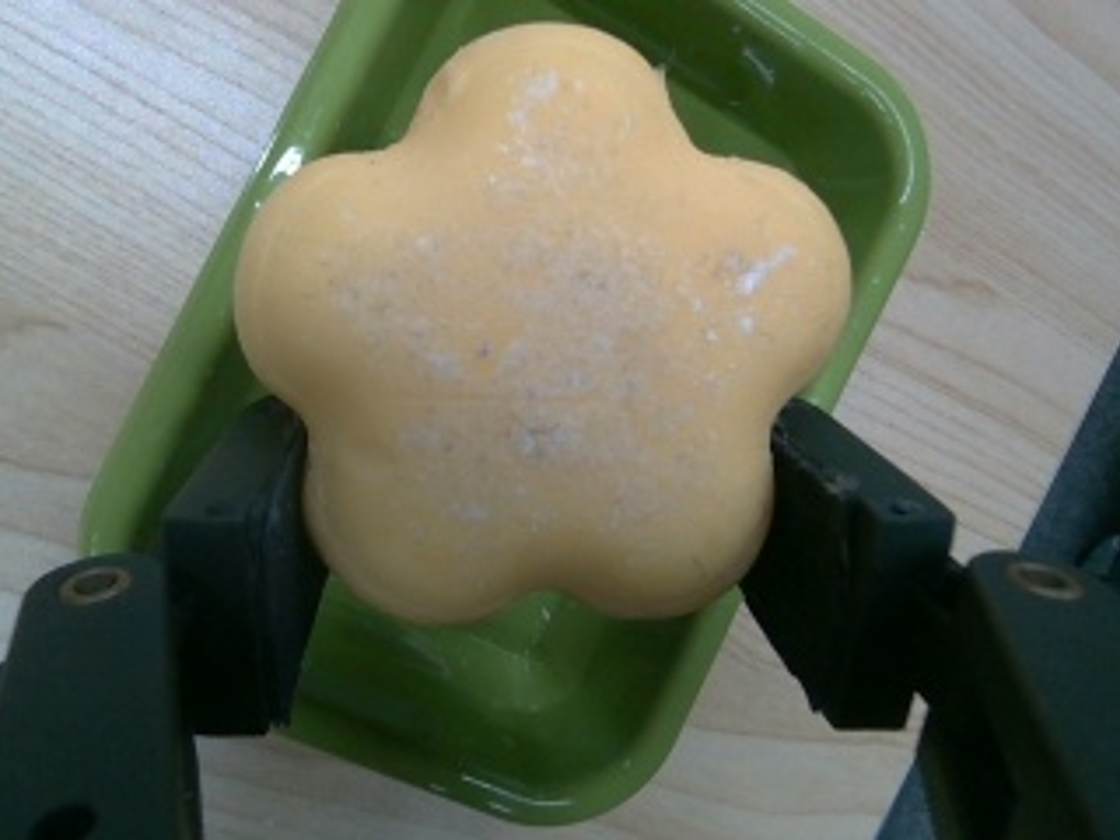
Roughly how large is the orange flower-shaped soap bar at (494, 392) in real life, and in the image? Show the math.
Actual size ≈ 6.0 cm
Opposite edges: (311, 528), (789, 175)
Size in the image = √((789 - 311)² + (528 - 175)²) = 594 px
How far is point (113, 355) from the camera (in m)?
0.132
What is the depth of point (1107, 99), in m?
0.172
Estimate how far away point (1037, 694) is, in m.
0.053
